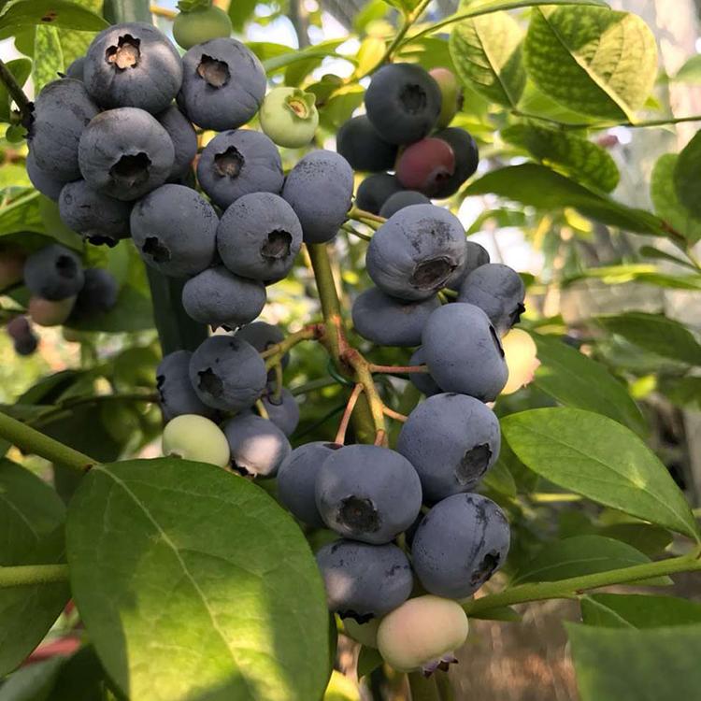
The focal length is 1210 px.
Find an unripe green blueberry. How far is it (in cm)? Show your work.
Pixel: (422, 634)
Edges: (379, 651), (466, 616)
Apparent size = sqrt((466 - 379)^2 + (651 - 616)^2) = 94 px
True size: about 1.5 cm
Distance = focal length * true size / apparent size = 1210 * 1.5 / 94 = 19.3 cm
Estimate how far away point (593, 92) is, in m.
0.266
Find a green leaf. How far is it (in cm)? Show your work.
Pixel: (563, 195)
Edges: (475, 180), (667, 233)
Apparent size = sqrt((667 - 475)^2 + (233 - 180)^2) = 199 px
True size: about 4.7 cm
Distance = focal length * true size / apparent size = 1210 * 4.7 / 199 = 28.6 cm
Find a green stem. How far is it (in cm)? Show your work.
Pixel: (337, 335)
Edges: (313, 243), (367, 441)
Apparent size = sqrt((367 - 313)^2 + (441 - 243)^2) = 205 px
True size: about 3.7 cm
Distance = focal length * true size / apparent size = 1210 * 3.7 / 205 = 21.8 cm
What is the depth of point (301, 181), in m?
0.205
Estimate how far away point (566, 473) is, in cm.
19.4
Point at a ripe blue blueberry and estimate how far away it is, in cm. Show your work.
Pixel: (367, 493)
Edges: (317, 479), (420, 507)
Apparent size = sqrt((420 - 317)^2 + (507 - 479)^2) = 107 px
True size: about 1.6 cm
Distance = focal length * true size / apparent size = 1210 * 1.6 / 107 = 18.1 cm
